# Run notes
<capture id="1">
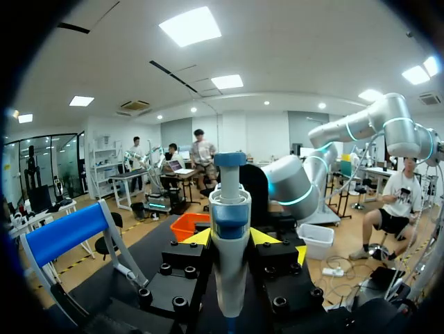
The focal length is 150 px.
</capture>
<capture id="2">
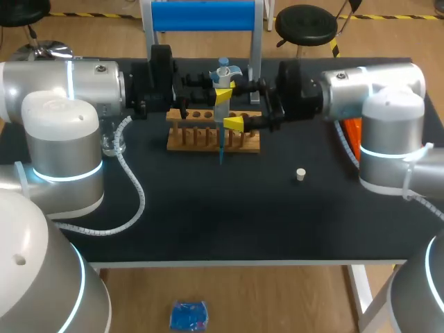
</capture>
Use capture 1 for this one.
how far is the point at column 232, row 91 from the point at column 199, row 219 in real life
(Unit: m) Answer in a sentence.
The direct distance between the point at column 199, row 219 and the point at column 232, row 91 works out to 3.63 m.

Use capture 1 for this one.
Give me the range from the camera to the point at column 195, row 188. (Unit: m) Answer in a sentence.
The estimated depth of the point at column 195, row 188 from the camera is 4.21 m.

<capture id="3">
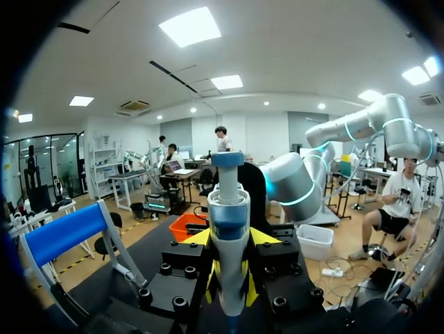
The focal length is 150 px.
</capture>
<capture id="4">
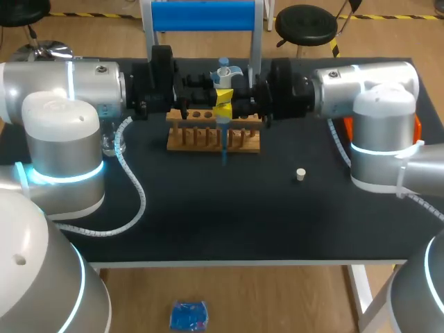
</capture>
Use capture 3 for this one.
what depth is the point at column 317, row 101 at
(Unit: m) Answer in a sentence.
The range from the camera to the point at column 317, row 101 is 3.34 m.

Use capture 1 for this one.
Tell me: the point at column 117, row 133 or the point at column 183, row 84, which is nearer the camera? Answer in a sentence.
From the camera's viewpoint, the closer of the point at column 117, row 133 and the point at column 183, row 84 is the point at column 183, row 84.

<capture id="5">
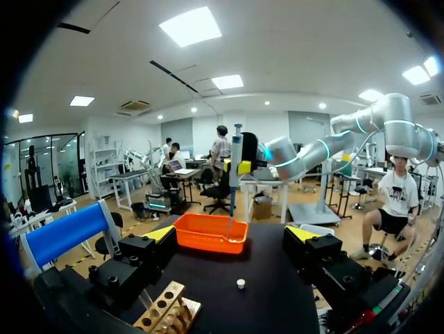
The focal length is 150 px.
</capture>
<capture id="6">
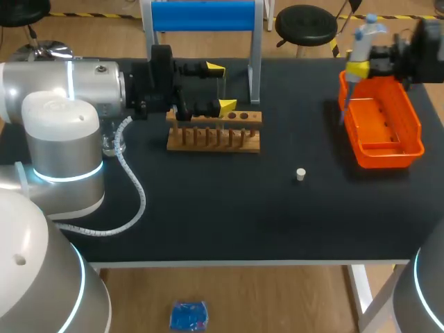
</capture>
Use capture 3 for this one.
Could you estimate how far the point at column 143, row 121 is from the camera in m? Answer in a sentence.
The estimated depth of the point at column 143, row 121 from the camera is 4.87 m.

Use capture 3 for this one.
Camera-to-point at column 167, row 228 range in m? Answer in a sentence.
Looking through the camera, the point at column 167, row 228 is about 0.67 m away.

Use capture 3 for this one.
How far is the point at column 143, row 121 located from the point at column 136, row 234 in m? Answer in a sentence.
The straight-line distance between the point at column 143, row 121 and the point at column 136, row 234 is 4.74 m.

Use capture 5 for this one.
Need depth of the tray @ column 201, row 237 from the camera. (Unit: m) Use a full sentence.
The distance from the camera to the tray @ column 201, row 237 comes out to 0.49 m.

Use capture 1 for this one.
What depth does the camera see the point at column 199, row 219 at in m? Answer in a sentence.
The depth of the point at column 199, row 219 is 0.64 m.

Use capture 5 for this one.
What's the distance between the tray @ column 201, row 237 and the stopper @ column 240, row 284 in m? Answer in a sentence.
The distance from the tray @ column 201, row 237 to the stopper @ column 240, row 284 is 0.23 m.

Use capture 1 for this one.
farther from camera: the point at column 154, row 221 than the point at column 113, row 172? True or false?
False.

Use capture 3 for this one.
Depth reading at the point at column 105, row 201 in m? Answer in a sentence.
The distance from the camera to the point at column 105, row 201 comes out to 2.98 m.

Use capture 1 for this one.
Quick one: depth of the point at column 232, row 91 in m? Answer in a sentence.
Measured from the camera, the point at column 232, row 91 is 3.42 m away.

